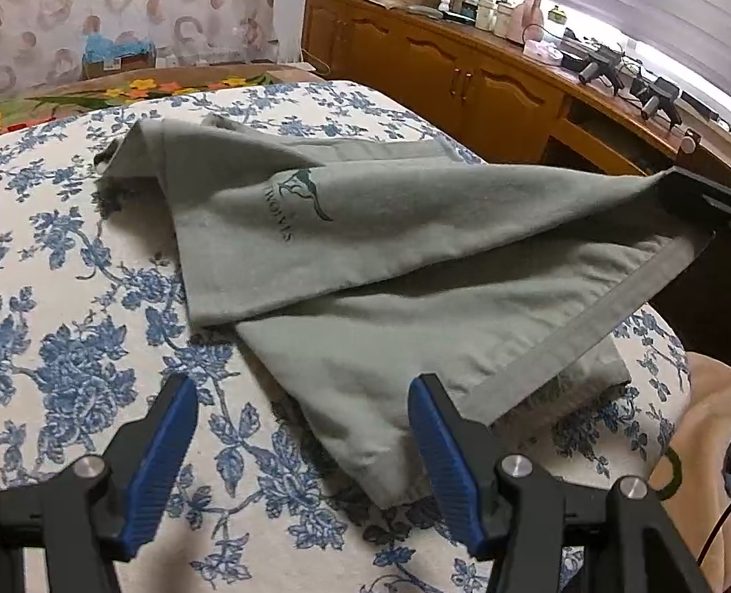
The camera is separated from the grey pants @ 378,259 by 18 centimetres.
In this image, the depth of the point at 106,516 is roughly 6 centimetres.
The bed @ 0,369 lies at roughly 14 centimetres from the camera.
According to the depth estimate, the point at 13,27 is 105 centimetres from the camera.
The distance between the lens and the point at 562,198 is 16 centimetres.
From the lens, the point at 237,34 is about 173 centimetres away.
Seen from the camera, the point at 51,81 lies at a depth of 135 centimetres.
